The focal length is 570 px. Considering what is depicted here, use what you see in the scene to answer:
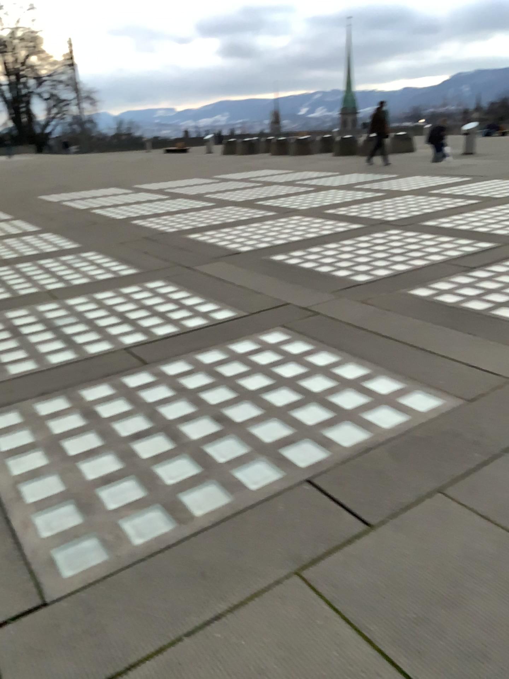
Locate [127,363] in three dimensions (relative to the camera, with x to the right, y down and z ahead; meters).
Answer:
(-0.85, 0.21, 3.84)

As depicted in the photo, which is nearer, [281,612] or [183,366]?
[281,612]

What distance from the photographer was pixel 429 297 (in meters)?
4.88

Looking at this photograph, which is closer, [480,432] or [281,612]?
[281,612]

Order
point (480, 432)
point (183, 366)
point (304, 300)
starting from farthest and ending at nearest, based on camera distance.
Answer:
1. point (304, 300)
2. point (183, 366)
3. point (480, 432)

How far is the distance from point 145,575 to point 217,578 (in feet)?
0.83

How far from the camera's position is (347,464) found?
2.56 metres

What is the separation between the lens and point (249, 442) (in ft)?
9.14

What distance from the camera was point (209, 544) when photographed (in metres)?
2.11

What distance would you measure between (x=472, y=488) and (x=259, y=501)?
0.87 metres

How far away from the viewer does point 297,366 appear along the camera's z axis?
362cm

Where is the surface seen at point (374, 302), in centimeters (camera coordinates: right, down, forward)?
(102, -25, 481)

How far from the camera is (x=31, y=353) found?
4125 mm

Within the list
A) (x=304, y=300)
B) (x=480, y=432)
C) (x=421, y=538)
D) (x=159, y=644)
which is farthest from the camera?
(x=304, y=300)

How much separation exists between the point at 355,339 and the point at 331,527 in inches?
79.6

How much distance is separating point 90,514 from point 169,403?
0.99 m

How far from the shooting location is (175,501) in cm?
236

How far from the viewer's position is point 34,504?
7.94 feet

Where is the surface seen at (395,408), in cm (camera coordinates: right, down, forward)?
(75, 41, 301)

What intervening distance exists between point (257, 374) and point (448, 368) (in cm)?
117

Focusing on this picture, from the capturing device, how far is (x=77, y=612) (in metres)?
1.84

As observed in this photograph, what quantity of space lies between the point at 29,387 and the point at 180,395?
1.02 meters

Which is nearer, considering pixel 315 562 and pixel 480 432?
pixel 315 562
